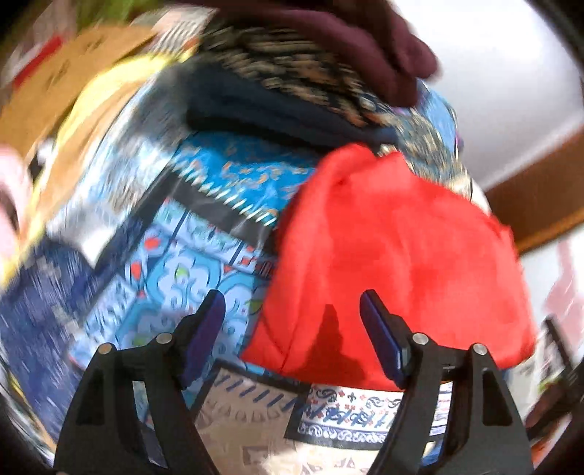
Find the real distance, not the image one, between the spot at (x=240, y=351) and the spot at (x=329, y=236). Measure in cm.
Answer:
12.9
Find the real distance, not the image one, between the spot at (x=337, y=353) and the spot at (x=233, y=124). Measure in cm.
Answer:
26.8
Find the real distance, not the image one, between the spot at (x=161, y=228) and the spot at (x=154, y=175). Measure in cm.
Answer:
6.0
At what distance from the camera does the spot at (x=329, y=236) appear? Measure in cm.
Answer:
19.2
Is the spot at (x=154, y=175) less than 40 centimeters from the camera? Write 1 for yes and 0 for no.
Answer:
1
